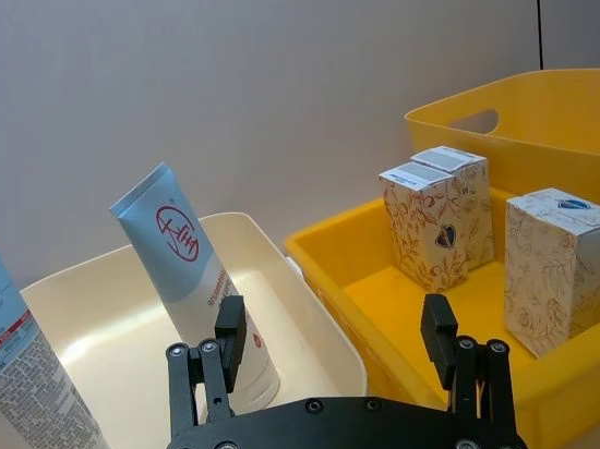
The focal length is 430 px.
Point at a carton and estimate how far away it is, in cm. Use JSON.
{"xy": [566, 243], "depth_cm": 22.5}
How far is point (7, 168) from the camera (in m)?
0.392
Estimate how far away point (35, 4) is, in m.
0.362
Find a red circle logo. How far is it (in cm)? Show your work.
Pixel: (176, 227)
Endpoints: (164, 206), (193, 259)
Size in the image = sqrt((193 - 164)^2 + (259 - 206)^2) = 60 px
Actual size: about 3.7 cm
Depth = focal length * actual size / size in the image = 430 * 3.7 / 60 = 26.5 cm
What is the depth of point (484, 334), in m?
0.315
